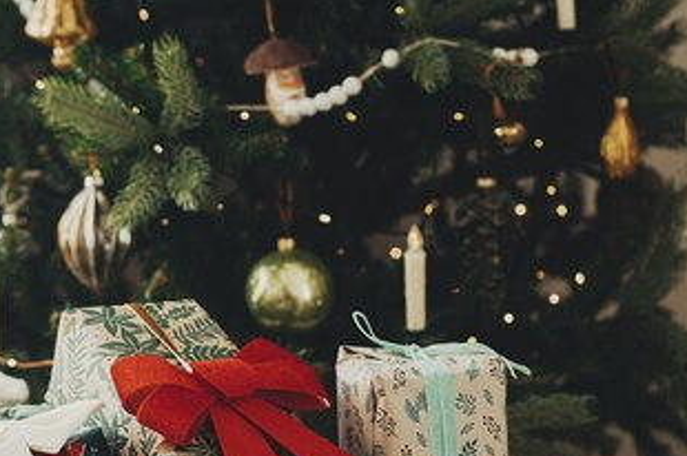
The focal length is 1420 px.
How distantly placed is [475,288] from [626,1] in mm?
415

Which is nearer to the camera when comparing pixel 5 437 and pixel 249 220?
pixel 5 437

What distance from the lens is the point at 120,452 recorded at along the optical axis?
1052 millimetres

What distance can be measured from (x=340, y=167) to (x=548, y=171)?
267 mm

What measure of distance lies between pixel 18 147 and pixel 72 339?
0.67 m

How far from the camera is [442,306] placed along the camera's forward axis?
162cm

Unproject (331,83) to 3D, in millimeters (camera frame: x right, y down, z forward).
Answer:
(-14, -168, 1660)

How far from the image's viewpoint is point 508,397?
5.17 feet

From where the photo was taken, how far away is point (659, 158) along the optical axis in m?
2.60

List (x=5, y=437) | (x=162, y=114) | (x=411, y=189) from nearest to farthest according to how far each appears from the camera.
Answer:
(x=5, y=437) < (x=162, y=114) < (x=411, y=189)

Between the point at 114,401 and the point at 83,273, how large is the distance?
19.1 inches

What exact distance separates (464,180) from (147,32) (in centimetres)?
43

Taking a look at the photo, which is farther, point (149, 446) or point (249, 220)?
point (249, 220)

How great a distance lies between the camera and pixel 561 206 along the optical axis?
175 cm

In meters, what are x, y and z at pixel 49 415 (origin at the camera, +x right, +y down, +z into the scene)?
(-0.22, 0.14, 1.03)

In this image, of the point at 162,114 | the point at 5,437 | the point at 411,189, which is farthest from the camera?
the point at 411,189

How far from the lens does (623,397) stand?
174cm

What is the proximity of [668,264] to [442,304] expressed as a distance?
0.27m

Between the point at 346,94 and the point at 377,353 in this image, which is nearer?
the point at 377,353

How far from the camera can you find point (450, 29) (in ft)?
4.95

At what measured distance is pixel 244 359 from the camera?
1.09 m

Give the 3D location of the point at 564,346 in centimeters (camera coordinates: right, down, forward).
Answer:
(26, 14, 167)

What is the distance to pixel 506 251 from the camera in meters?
1.67
